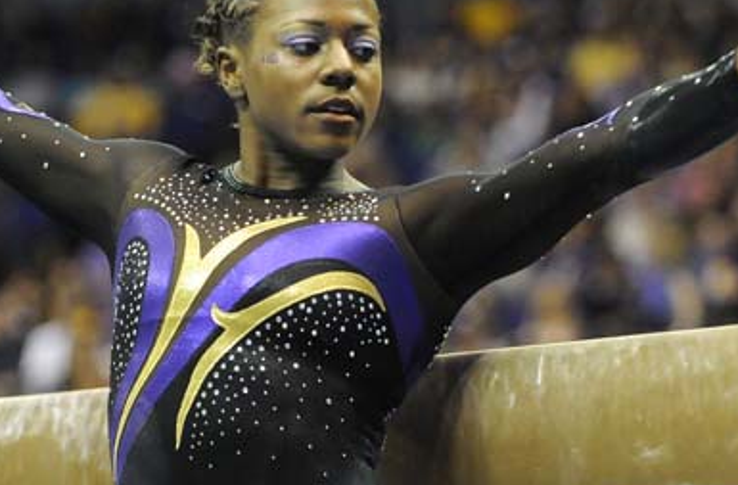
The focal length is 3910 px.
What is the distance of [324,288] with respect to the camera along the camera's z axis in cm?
516

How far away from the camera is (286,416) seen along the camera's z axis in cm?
510

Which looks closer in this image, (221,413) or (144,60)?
(221,413)

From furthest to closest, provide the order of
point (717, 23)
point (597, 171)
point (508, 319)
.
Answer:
point (717, 23), point (508, 319), point (597, 171)

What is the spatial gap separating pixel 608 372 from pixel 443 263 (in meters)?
0.43

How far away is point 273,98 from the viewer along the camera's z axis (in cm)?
540

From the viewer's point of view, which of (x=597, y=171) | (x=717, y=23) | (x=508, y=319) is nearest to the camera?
(x=597, y=171)

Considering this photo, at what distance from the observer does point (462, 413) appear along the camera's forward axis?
567 centimetres

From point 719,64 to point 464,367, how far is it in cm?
107

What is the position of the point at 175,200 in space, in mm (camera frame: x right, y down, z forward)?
(-272, -59, 5495)

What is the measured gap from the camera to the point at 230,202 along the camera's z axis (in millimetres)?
5437

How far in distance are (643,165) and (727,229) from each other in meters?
12.4

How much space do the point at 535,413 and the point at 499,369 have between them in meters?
0.11

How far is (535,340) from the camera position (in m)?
15.7

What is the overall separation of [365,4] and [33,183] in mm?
671

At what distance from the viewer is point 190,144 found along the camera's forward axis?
928 inches

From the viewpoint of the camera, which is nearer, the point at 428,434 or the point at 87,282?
the point at 428,434

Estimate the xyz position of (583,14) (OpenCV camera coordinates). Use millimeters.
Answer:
(1351, -1435, 24600)

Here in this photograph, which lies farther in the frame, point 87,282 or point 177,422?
point 87,282

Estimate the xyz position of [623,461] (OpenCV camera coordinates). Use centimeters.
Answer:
(36, 31, 547)

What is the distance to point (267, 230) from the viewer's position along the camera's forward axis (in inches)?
209

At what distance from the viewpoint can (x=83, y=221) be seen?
5780mm

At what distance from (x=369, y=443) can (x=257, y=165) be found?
504 mm
